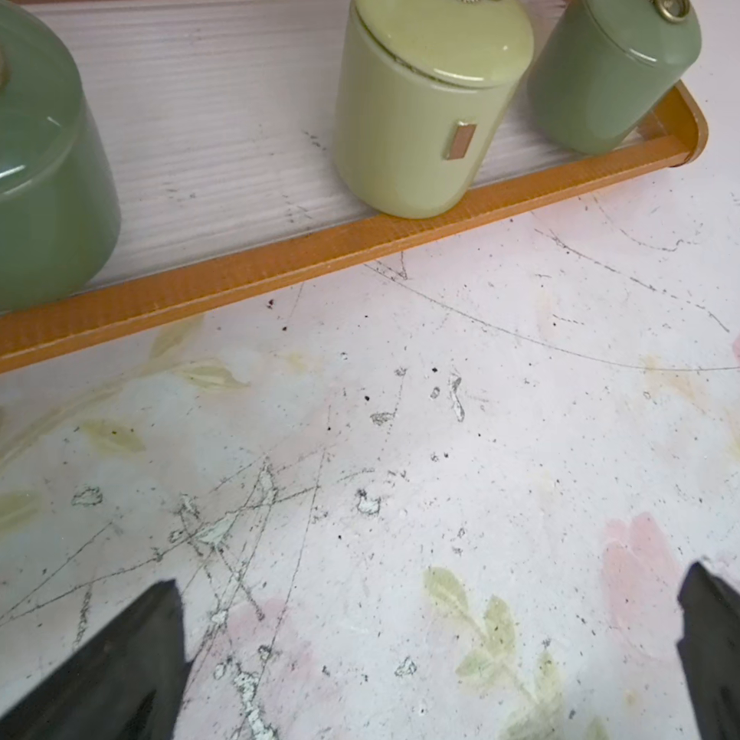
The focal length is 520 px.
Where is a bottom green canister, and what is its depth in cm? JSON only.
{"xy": [623, 45], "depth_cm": 26.7}
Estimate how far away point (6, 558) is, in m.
0.188
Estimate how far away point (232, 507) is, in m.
0.218
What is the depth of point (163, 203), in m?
0.249
